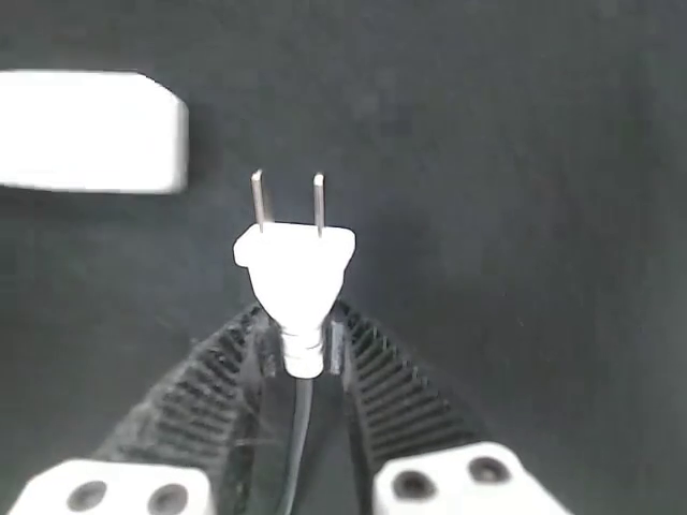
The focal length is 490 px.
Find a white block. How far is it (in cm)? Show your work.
Position in the image: (85, 129)
Edges: (94, 71), (94, 192)
Apparent span = 192 - 71 = 121 px
Physical span ~ 3.2 cm
Depth = focal length * physical span / apparent span = 490 * 3.2 / 121 = 13.0 cm
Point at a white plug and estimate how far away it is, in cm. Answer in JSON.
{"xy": [295, 267], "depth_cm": 11.4}
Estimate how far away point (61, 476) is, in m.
0.072
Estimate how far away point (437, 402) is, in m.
0.092
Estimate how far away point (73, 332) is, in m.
0.154
